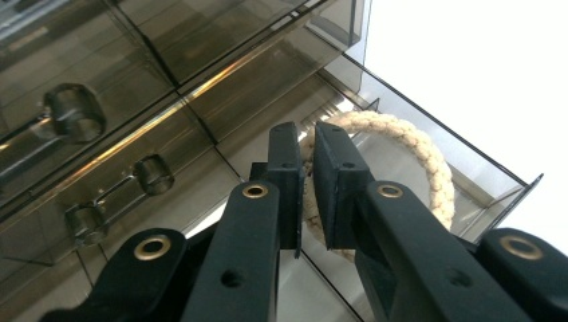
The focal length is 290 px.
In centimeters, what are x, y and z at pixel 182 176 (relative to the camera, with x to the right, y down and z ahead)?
(-5.3, 0.8, 15.1)

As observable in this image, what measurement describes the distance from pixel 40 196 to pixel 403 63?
0.18 meters

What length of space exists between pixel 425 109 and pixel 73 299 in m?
0.20

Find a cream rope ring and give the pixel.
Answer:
[417,153]

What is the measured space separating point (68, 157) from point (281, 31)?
7.3 cm

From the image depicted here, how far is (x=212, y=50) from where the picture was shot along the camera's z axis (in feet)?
0.28

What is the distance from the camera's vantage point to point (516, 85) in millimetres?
153

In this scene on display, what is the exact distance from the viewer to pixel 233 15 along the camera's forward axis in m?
0.08

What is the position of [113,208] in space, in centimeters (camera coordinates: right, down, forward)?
(-5.6, 1.5, 9.4)

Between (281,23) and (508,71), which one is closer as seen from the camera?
(281,23)

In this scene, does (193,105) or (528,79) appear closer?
(193,105)

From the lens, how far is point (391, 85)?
165mm

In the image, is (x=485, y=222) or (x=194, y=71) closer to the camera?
(x=194, y=71)

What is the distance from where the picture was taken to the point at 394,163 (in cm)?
14.0

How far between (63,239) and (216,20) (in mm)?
86

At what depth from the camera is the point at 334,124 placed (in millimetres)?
104

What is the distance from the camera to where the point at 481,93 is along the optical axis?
154mm

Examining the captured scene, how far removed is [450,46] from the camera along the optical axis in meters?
0.17
